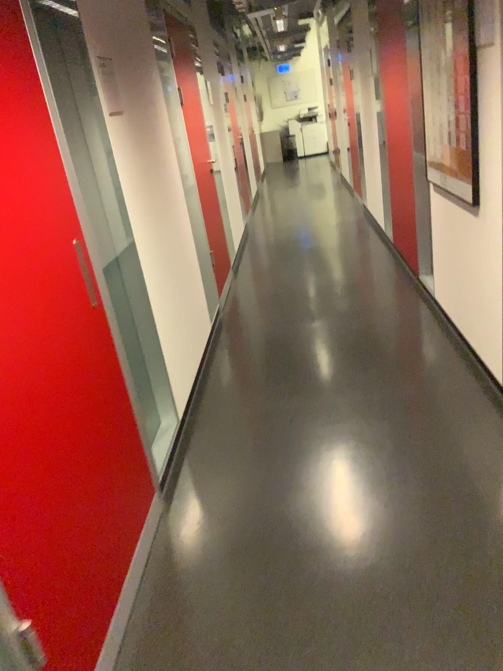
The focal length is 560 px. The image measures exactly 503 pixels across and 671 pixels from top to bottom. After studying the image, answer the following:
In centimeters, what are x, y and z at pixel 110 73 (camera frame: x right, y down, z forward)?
(-59, -107, 234)

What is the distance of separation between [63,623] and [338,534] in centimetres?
97

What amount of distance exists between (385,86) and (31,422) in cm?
390

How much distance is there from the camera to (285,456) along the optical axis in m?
2.44

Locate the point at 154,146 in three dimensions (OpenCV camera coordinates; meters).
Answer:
(-0.49, -0.92, 2.83)

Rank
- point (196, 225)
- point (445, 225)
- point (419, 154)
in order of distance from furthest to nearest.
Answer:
point (196, 225) > point (419, 154) > point (445, 225)

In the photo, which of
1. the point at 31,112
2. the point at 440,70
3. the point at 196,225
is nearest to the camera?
the point at 31,112

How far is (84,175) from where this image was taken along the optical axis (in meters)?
2.15

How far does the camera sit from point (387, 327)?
3.58m

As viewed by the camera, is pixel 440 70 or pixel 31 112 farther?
pixel 440 70

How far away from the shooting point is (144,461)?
2.16m

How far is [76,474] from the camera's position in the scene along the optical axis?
1.55 metres

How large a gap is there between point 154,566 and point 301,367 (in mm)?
1549

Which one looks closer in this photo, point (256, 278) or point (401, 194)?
point (401, 194)

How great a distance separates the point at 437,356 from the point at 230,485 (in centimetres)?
145

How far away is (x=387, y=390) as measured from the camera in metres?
2.83

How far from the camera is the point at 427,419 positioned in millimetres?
2525

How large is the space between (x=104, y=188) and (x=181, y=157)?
147cm

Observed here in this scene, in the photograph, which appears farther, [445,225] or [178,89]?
[178,89]

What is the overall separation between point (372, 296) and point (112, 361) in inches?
103

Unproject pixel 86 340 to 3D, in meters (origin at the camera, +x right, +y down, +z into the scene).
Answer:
(-0.52, 0.04, 1.76)

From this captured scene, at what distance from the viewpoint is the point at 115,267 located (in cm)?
235

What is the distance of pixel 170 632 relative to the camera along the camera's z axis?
5.59ft
